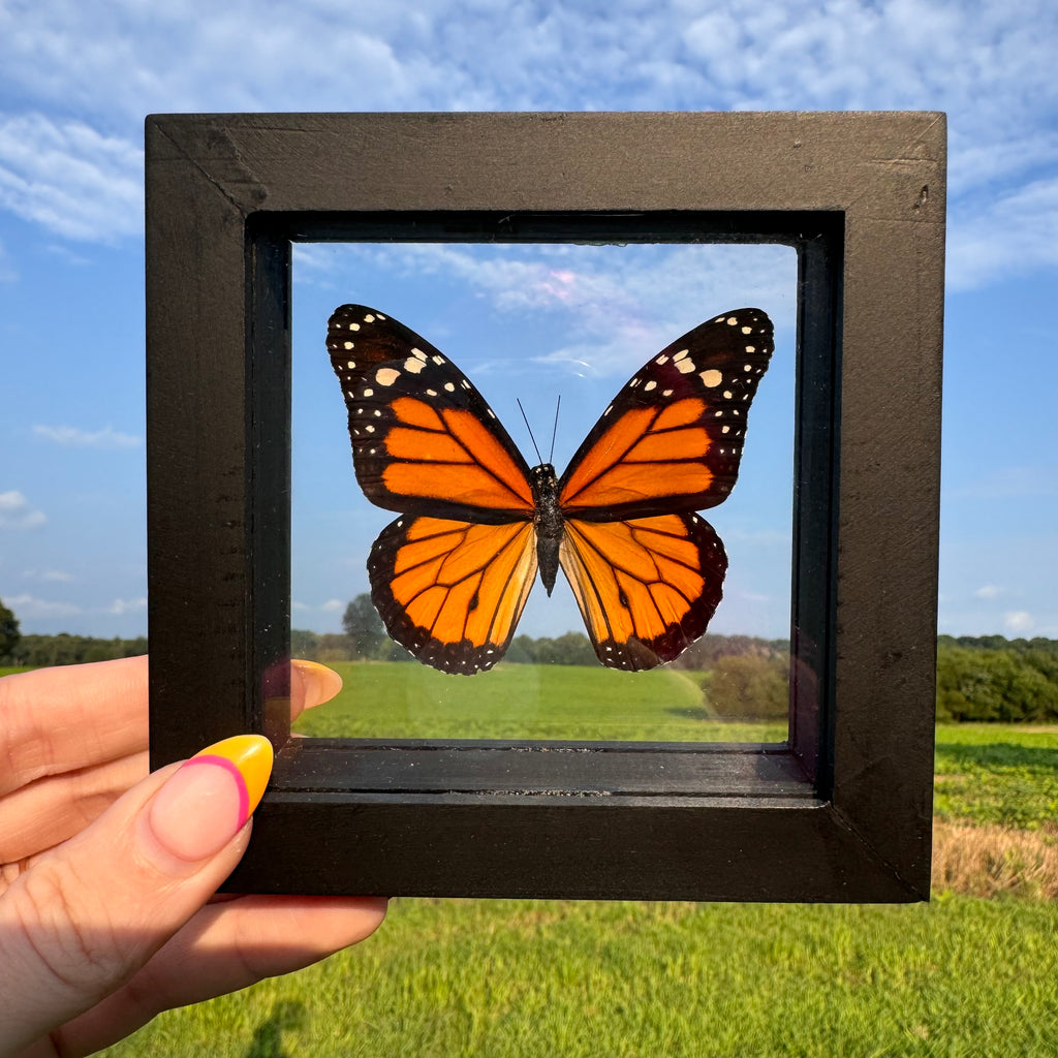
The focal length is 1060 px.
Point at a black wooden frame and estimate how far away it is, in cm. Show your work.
Location: (838, 537)
Edge pixels: (152, 119), (927, 848)
Size in the image = sqrt((927 - 152)**2 + (848 - 119)**2) = 1064 px
Physical size ~ 18.1 cm
Distance from the camera = focal length * physical size / size in the image = 1060 * 18.1 / 1064 = 18.0 cm
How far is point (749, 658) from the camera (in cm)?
19.2
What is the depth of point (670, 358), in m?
0.19
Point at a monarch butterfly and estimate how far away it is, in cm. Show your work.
Location: (542, 511)
Edge pixels: (368, 495), (730, 489)
Size in the image = sqrt((730 - 368)**2 + (495 - 489)**2) = 362 px
Physical size ~ 6.5 cm
Distance from the camera = focal length * physical size / size in the image = 1060 * 6.5 / 362 = 19.0 cm
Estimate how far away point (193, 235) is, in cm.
18.2
